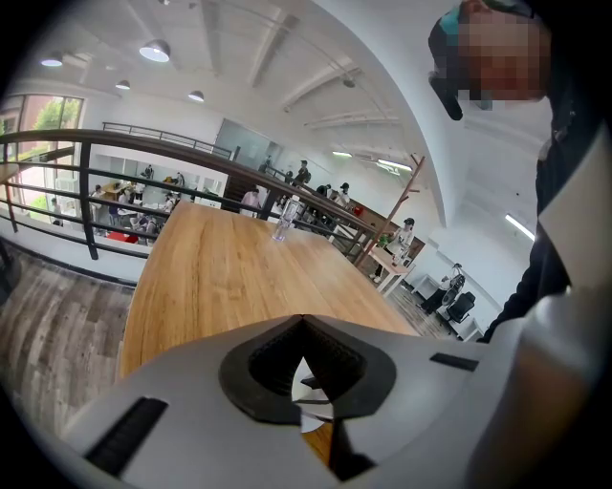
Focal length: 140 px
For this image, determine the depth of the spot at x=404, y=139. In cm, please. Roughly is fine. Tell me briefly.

265cm or so.

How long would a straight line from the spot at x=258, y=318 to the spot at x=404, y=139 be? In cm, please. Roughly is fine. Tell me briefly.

It comes to 446cm.

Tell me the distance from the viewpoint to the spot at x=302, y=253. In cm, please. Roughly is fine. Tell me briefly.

70cm, roughly.

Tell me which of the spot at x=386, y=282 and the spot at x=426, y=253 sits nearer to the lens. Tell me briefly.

Looks like the spot at x=386, y=282.

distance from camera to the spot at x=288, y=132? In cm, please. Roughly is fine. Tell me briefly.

About 470cm.

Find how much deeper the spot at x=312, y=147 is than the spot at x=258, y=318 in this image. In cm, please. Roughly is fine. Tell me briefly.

Roughly 489cm farther from the camera.

